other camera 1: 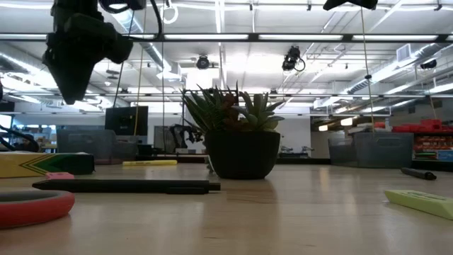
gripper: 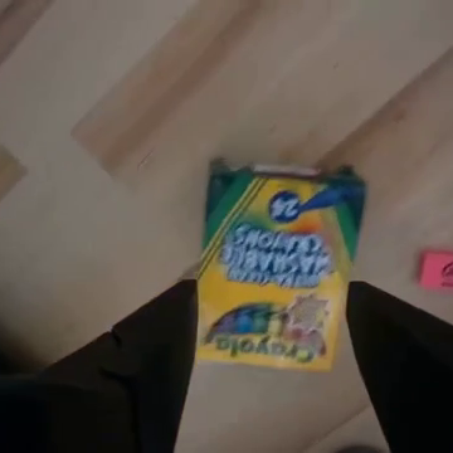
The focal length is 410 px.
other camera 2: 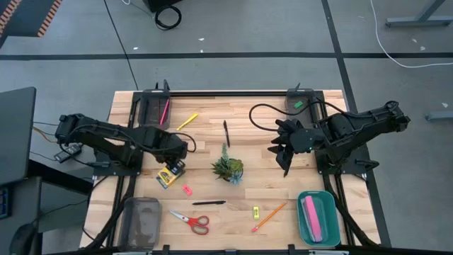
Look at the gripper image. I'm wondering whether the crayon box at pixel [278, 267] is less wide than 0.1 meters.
yes
